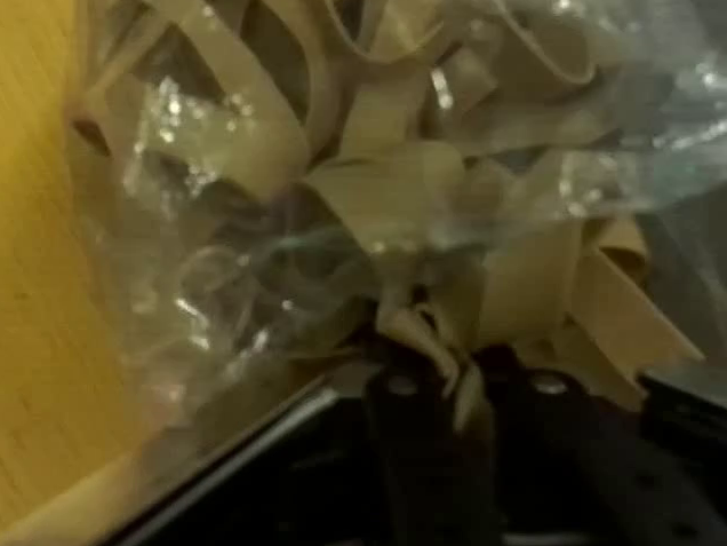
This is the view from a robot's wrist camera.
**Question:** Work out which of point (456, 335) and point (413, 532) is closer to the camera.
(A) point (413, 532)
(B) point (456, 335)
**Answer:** (A)

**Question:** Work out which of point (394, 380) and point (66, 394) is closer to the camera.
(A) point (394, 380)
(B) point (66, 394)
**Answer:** (A)

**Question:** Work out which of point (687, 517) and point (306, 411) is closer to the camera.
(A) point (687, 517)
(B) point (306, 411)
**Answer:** (A)

